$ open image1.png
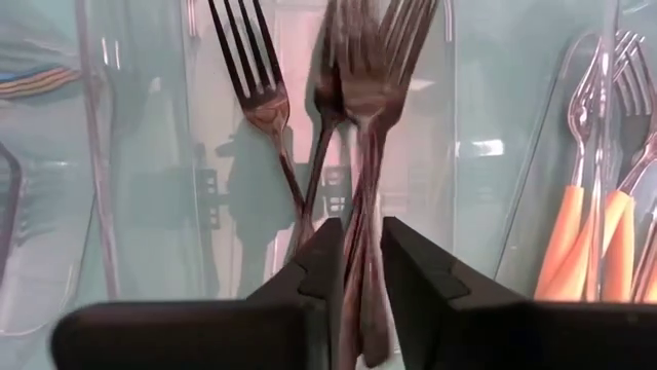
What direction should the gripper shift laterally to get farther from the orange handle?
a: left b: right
a: left
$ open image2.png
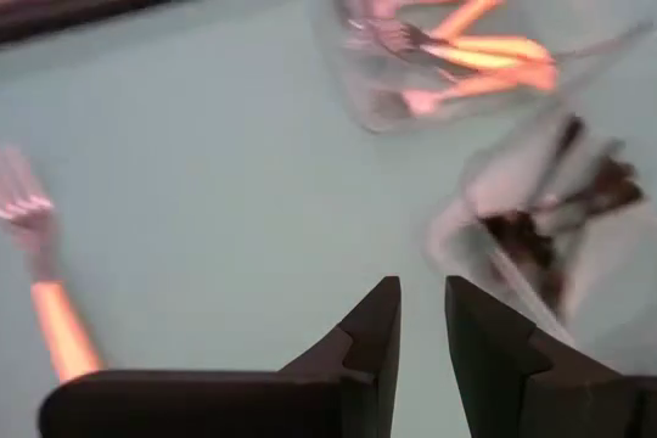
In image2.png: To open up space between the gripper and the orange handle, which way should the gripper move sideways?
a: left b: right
b: right
